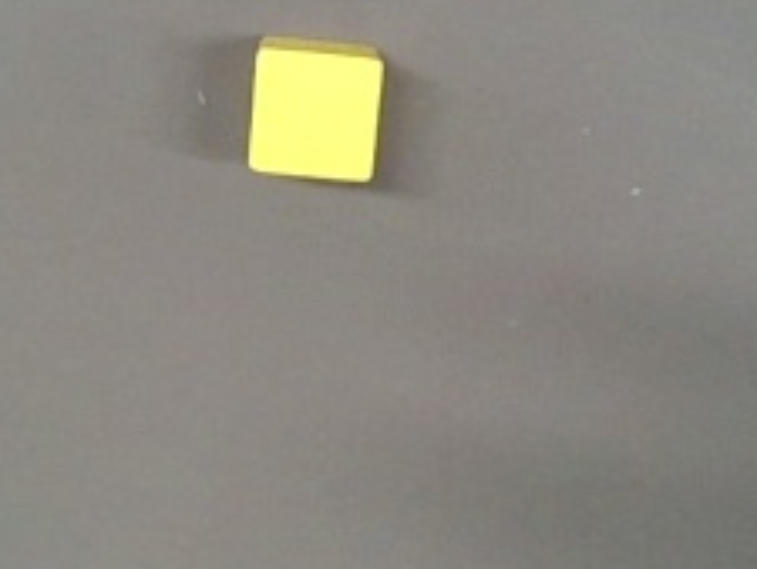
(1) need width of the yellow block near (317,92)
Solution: 51 mm
